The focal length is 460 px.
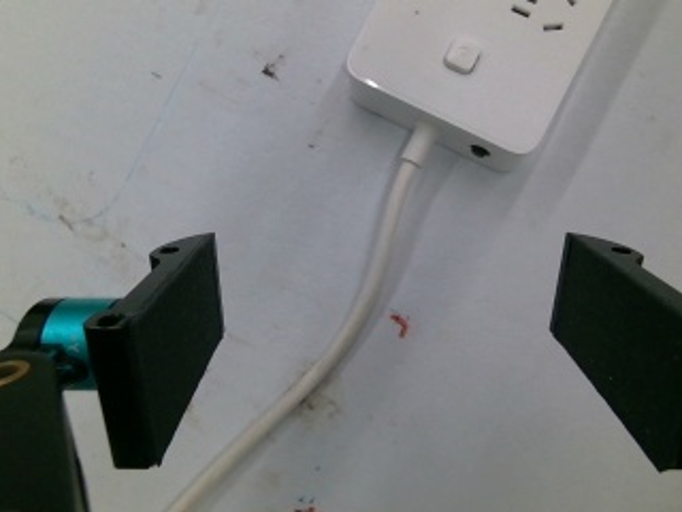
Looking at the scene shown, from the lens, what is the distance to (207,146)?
227 mm

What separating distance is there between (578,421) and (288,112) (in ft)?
0.64

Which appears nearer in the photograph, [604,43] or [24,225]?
[604,43]

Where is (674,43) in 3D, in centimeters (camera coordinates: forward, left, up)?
(20.5, -15.1, 9.6)

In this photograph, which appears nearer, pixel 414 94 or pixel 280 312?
pixel 414 94

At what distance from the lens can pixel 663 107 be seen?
204 mm

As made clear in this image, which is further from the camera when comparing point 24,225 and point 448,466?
point 24,225

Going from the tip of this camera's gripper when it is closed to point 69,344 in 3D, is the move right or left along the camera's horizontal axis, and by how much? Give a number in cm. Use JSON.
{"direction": "left", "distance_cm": 5.7}

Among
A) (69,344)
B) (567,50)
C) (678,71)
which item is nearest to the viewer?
(69,344)

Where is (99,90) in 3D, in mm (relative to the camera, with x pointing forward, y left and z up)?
(235, 123, 84)

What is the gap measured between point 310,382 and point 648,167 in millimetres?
181

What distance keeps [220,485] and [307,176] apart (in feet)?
0.50

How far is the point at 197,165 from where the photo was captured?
0.23 m

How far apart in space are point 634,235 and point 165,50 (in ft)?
0.79

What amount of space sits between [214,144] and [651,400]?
0.20m

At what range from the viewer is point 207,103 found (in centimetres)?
22.8

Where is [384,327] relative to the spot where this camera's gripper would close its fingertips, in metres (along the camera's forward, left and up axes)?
(0.099, -0.009, -0.025)

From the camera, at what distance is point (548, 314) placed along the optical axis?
0.674ft

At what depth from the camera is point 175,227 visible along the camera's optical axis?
22.7 cm

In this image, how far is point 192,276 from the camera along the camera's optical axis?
3.76 inches

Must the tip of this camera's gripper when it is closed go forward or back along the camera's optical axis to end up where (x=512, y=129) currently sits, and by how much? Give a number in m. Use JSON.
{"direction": "forward", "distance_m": 0.069}

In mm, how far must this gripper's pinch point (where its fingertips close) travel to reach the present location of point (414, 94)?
105

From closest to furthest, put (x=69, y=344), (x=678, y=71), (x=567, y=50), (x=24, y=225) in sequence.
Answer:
(x=69, y=344) < (x=567, y=50) < (x=678, y=71) < (x=24, y=225)

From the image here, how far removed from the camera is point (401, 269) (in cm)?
21.3

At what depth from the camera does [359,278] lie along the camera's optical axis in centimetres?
21.5

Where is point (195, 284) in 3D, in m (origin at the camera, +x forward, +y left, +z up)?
(0.096, 0.030, -0.006)

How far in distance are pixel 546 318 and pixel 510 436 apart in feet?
0.18
